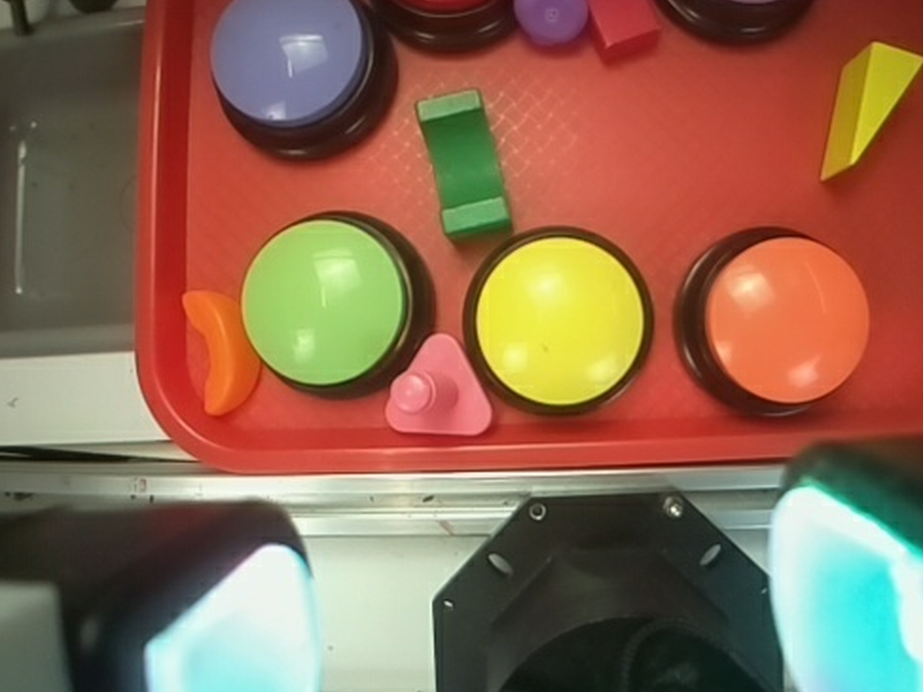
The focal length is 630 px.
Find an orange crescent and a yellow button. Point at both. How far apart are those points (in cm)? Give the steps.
Orange crescent: at (220, 351), depth ≈ 29.2 cm
Yellow button: at (558, 319), depth ≈ 27.1 cm
Difference in the image plane ≈ 16.0 cm
Depth difference = 29.2 - 27.1 = 2.1 cm
Straight-line distance = √(difference in the image plane² + depth difference²) = √(16.0² + 2.1²) = 16.1 cm
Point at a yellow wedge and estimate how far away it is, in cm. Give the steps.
Position in the image: (867, 107)
Edges: (824, 154), (896, 47)
Span in the image = √((896 - 824)² + (154 - 47)²) = 129 px
Real span ≈ 5.7 cm
Depth = focal length · real span / span in the image = 630 · 5.7 / 129 = 27.8 cm
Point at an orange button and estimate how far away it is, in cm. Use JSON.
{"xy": [785, 319], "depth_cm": 27.0}
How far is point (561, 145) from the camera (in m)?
0.306
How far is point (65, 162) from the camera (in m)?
0.310
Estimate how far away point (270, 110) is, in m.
0.281
